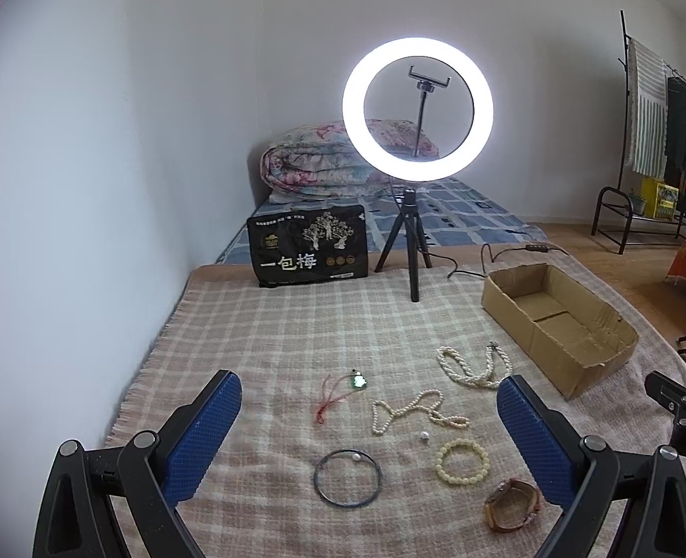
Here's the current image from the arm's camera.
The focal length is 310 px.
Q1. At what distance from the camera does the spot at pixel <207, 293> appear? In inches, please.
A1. 24.4 inches.

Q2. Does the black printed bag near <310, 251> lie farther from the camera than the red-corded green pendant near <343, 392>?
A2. Yes.

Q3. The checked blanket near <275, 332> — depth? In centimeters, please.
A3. 49.7 centimeters.

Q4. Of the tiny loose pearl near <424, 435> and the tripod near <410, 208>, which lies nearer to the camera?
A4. The tiny loose pearl.

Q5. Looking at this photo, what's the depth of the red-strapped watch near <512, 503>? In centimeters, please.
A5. 21.5 centimeters.

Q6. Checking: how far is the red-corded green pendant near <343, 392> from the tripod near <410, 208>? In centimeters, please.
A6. 34.8 centimeters.

